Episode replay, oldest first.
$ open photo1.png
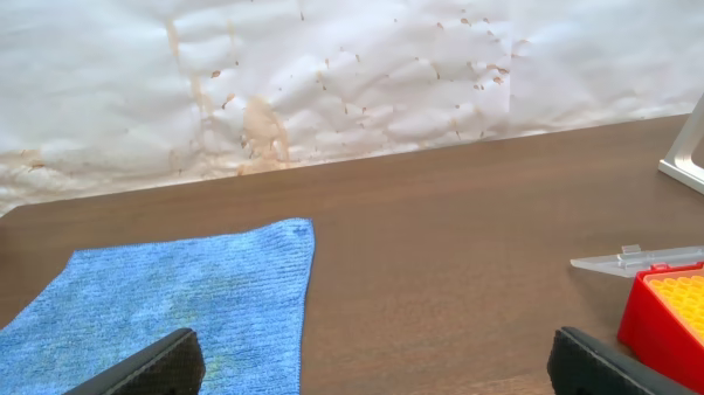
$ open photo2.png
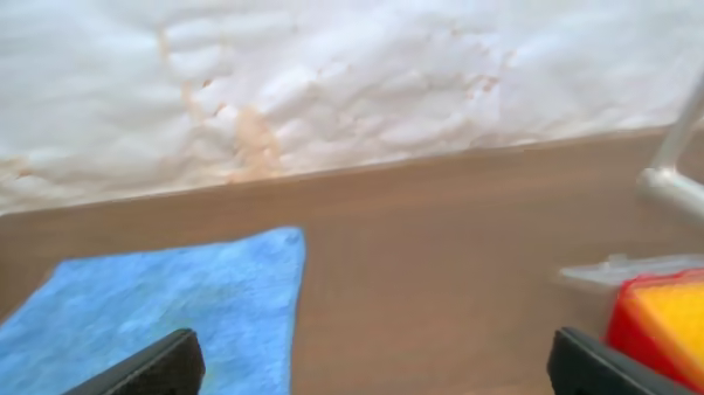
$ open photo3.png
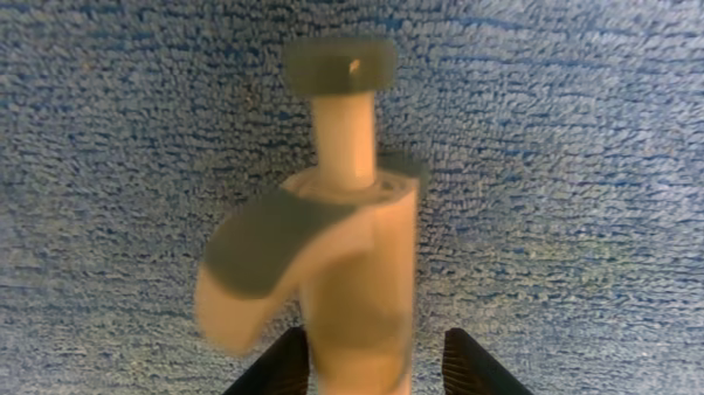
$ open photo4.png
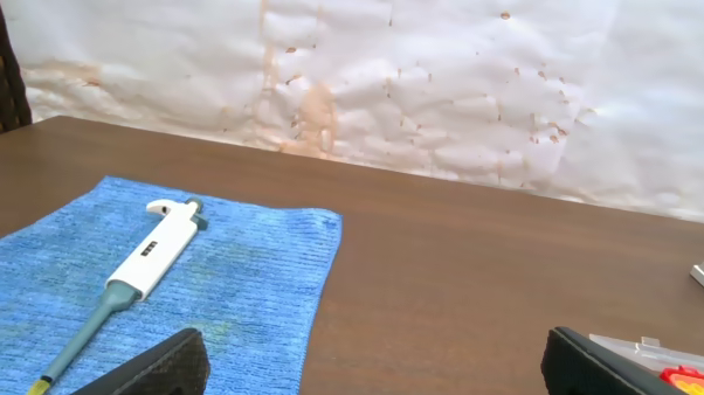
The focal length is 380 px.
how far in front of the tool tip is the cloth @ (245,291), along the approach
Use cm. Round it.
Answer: 19 cm ahead.
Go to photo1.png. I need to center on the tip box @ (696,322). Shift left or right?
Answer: Hmm, right.
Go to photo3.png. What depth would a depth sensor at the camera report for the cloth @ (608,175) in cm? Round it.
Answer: Roughly 10 cm.
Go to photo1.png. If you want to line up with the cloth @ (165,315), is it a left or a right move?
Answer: Left, I think.
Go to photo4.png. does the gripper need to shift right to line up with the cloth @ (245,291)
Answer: no
